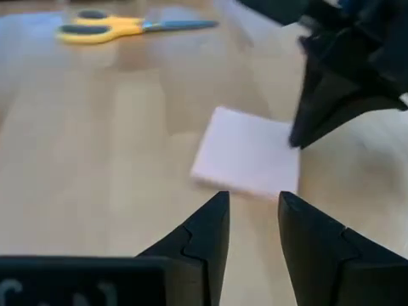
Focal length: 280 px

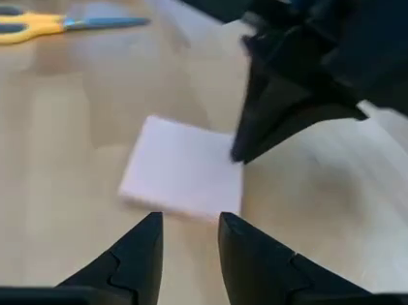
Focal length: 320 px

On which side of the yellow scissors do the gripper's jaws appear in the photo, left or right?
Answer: right
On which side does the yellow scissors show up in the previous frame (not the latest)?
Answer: left
